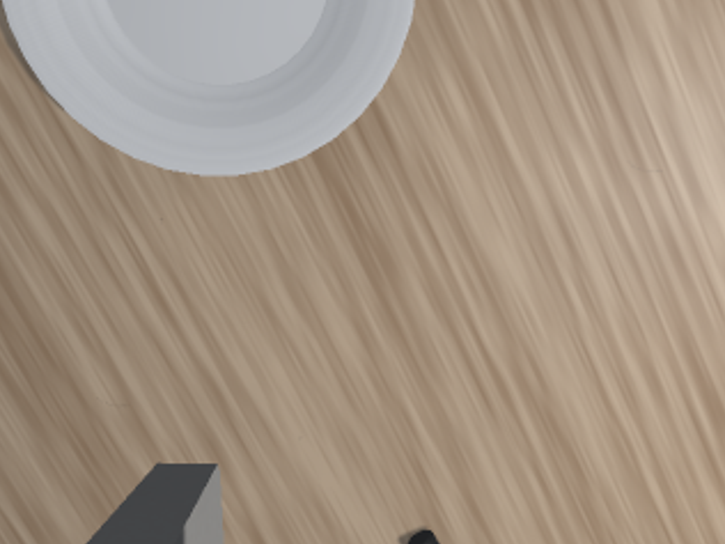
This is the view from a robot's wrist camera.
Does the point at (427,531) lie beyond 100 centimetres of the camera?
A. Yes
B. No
B
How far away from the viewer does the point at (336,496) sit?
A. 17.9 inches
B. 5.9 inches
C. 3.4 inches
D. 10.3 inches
A
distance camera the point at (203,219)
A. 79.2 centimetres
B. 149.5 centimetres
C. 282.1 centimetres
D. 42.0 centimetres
D
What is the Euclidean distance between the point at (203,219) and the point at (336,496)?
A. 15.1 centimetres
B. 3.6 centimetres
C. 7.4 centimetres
A
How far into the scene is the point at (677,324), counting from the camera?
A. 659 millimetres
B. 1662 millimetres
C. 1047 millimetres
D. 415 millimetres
D
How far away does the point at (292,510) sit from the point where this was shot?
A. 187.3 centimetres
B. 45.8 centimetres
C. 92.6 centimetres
B
